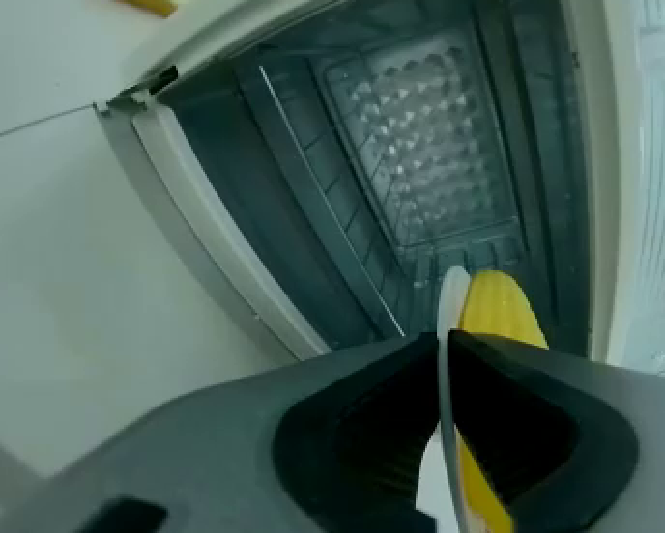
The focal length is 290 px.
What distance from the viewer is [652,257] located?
341mm

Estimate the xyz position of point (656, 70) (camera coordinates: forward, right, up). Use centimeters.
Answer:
(15.7, 39.3, 23.0)

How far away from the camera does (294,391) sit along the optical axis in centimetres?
7.9

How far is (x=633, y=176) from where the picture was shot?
0.282ft

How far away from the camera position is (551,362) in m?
0.068

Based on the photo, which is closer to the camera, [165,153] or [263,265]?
[165,153]

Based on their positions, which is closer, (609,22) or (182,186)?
(609,22)

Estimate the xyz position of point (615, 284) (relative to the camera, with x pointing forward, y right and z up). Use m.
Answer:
(0.133, 0.175, -0.024)

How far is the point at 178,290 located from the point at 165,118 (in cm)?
10.3

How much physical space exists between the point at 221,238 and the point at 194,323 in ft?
0.190

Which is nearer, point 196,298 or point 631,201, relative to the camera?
point 631,201

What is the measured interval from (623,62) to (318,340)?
0.270m

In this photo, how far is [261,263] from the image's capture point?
21.7cm

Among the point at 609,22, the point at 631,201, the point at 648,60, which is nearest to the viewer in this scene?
the point at 609,22

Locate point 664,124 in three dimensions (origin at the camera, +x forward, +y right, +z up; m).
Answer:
(0.196, 0.446, 0.173)

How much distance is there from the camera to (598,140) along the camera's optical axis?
0.089m

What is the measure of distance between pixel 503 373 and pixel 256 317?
19.7cm

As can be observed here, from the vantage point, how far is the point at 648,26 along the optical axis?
5.01 inches

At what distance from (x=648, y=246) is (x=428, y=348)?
0.573 metres

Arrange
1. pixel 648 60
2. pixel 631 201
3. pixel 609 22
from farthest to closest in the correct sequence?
pixel 648 60 → pixel 631 201 → pixel 609 22

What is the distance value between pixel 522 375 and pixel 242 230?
18.5cm

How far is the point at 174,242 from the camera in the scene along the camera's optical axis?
0.634 feet

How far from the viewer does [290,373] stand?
0.289 feet
